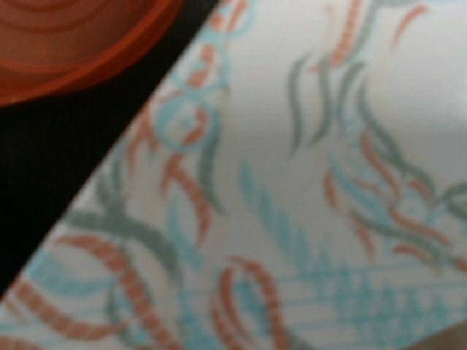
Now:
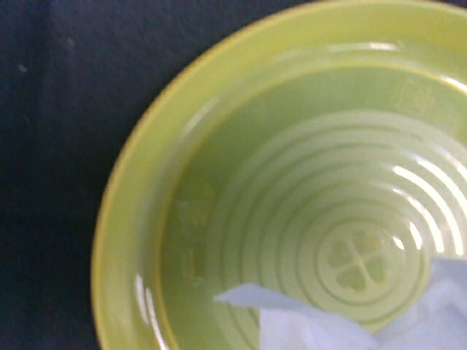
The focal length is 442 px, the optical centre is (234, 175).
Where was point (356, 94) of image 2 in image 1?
out of view
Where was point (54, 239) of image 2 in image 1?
out of view
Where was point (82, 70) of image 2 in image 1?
out of view
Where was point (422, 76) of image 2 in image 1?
out of view
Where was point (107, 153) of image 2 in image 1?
out of view
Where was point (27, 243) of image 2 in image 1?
out of view
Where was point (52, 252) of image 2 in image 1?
out of view
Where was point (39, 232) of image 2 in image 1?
out of view
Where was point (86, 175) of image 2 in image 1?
out of view
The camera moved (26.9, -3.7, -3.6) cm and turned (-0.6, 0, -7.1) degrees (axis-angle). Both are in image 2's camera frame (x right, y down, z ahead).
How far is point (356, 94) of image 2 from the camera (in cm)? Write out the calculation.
Match in image 1: out of view, so can't triangulate
Estimated depth ≈ 17.0 cm
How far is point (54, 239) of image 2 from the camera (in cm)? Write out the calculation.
Match in image 1: out of view, so can't triangulate
Estimated depth ≈ 17.6 cm
